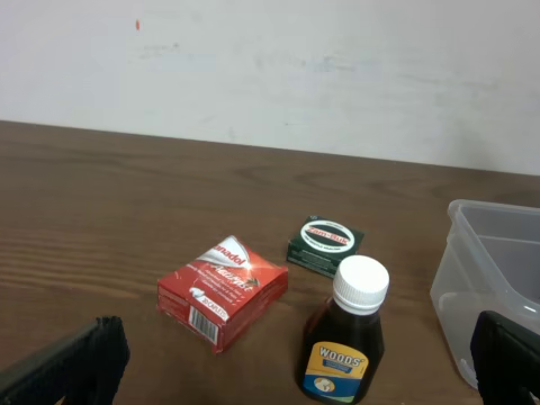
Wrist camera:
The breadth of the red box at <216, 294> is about 0.08 m.
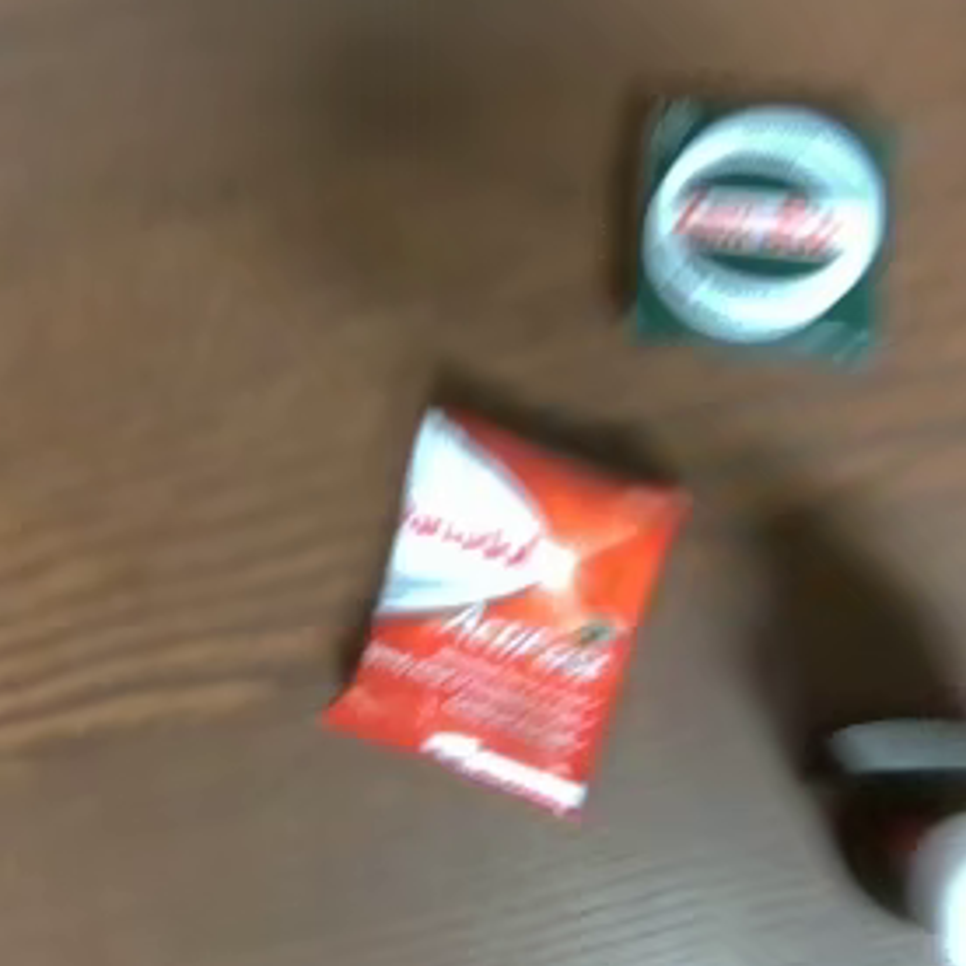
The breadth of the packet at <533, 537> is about 0.06 m.
